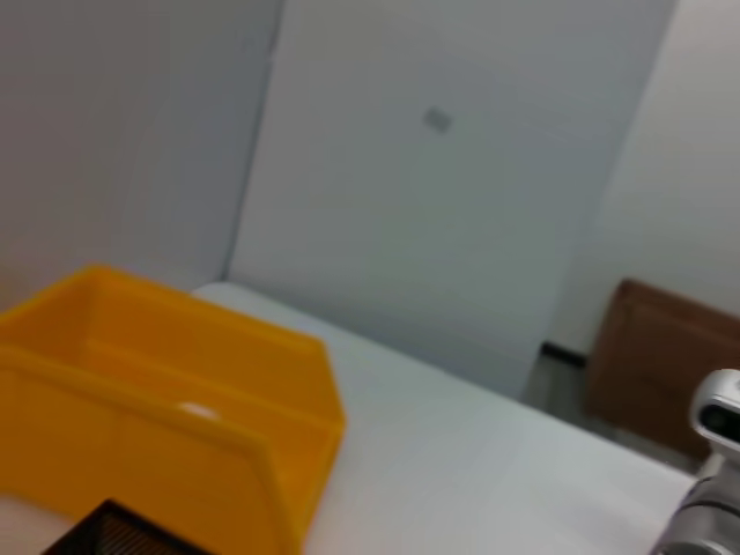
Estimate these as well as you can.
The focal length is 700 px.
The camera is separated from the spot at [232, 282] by 89.9 centimeters.
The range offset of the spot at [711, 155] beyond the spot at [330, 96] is 127.2 centimeters.
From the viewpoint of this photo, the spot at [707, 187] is 211.6 centimeters away.
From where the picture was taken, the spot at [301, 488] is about 51.0 centimeters away.
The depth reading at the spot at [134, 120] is 58.7 centimeters.
